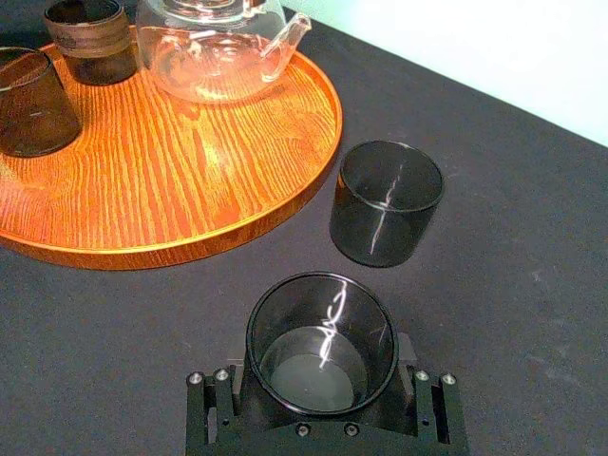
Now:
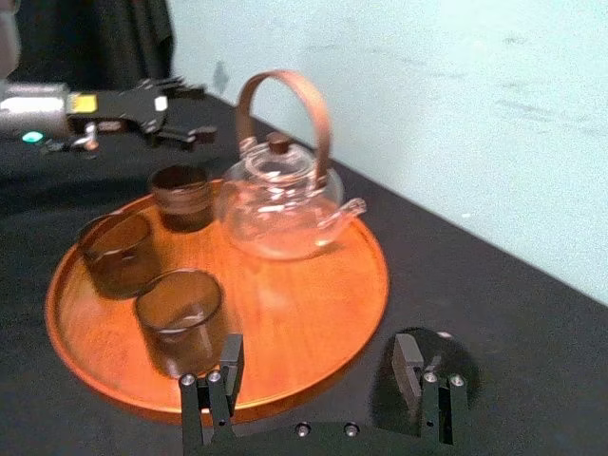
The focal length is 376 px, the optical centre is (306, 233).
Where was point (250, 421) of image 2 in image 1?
[201, 258]
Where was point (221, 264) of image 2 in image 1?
[153, 115]
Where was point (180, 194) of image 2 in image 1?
[86, 28]
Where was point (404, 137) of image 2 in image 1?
out of view
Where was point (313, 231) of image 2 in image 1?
[255, 62]
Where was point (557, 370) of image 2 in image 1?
[515, 187]
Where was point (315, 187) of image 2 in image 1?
[252, 4]
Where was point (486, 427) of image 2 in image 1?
[447, 240]
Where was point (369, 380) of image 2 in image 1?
[327, 209]
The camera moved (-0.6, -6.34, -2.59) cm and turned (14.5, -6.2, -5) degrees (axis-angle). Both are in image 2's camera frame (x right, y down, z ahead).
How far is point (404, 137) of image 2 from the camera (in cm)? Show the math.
Match in image 1: out of view, so can't triangulate
Depth by eye ≈ 51.8 cm
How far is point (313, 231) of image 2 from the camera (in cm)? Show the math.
Match in image 1: (255, 62)
Lens distortion: small
Corrected for the turn = (255, 62) rotated by (-14.5, 6.2, 5) degrees = (308, 166)
Parallax in y = 166 − 231 = -65 px
Pixels from centre = 166 − 233 = -67 px
Depth = (focal length × move down − pixels from centre × move ahead) / parallax = (376 × (-6.34) − (-67) × (-2.59)) / (-65) = (-2383.84 − 173.53) / (-65) = -2557.37 / (-65) = 39.3 cm
